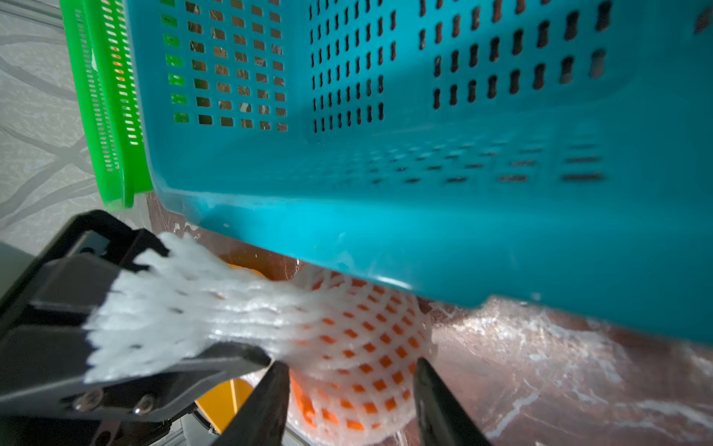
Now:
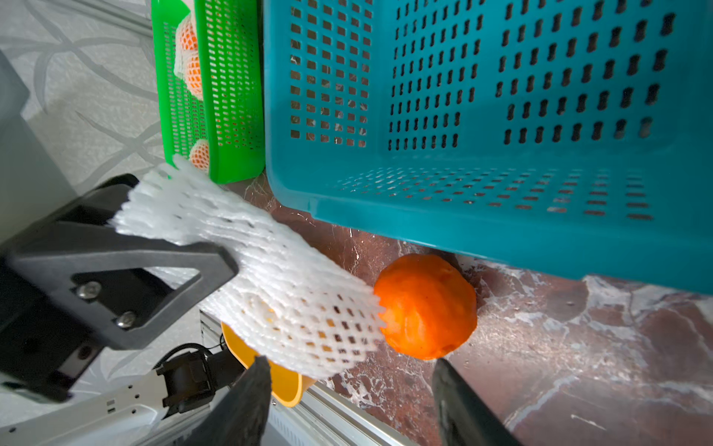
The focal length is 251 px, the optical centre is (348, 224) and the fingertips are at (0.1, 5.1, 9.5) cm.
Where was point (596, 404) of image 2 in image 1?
[564, 430]
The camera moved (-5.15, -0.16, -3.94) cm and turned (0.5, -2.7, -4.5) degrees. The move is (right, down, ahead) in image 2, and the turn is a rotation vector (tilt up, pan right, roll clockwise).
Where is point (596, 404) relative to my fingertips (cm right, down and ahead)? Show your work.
Same point in image 1: (564, 430)
Lens distortion: small
Corrected for the turn = (564, 430) rotated by (-0.5, 2.7, 4.5) degrees = (569, 460)
Parallax in y = 460 − 404 = 56 px
Pixels from centre = 460 − 224 = 236 px
Depth = (focal length × move down − pixels from centre × move ahead) / parallax = (251 × (-0.16) − 236 × (-3.94)) / 56 = (-40.16 − (-929.84)) / 56 = 889.68 / 56 = 15.9 cm
Right of the camera ≈ 15.8 cm
Down from the camera ≈ 10.7 cm
From the fingertips = (right, down, depth) − fingertips = (15.8, 10.7, 15.9) − (0.1, 5.1, 9.5) = (15.7, 5.6, 6.4) cm
Between the fingers? no
